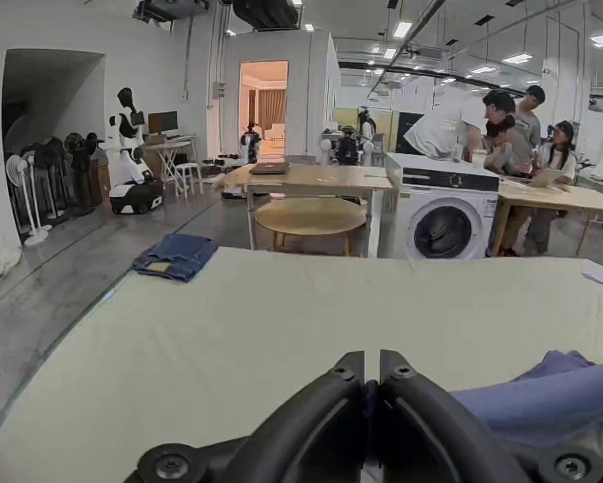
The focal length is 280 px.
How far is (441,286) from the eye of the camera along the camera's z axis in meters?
0.790

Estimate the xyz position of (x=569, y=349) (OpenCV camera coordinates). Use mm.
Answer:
(661, 299, 441)

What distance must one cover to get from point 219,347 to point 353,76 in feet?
27.698

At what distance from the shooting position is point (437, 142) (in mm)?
1717

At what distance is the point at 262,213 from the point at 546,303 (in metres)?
1.675

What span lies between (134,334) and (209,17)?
6.315m

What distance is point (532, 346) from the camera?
1.611 feet

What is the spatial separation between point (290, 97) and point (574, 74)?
21.824 ft

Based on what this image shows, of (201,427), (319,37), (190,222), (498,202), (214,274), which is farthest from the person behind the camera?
(319,37)

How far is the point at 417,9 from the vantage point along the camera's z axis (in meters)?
5.825

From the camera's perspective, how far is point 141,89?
13.575ft

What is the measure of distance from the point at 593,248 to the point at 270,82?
6.979 meters

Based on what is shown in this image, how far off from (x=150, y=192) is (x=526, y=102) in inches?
165.96

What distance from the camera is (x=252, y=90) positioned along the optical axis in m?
6.072

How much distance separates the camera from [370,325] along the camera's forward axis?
0.656 metres

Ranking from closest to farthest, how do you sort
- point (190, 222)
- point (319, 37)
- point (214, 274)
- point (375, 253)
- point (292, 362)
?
point (292, 362), point (214, 274), point (375, 253), point (190, 222), point (319, 37)

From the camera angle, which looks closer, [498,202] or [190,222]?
[498,202]

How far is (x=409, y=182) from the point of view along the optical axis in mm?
1298

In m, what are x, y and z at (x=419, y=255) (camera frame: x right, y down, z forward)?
(0.659, 0.084, 1.466)

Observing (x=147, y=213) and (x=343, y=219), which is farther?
(x=147, y=213)

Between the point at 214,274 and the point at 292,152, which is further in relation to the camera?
the point at 292,152

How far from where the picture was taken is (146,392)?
1.543 feet

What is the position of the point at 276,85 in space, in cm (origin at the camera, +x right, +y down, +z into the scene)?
(-74.2, -361.0, 591.7)
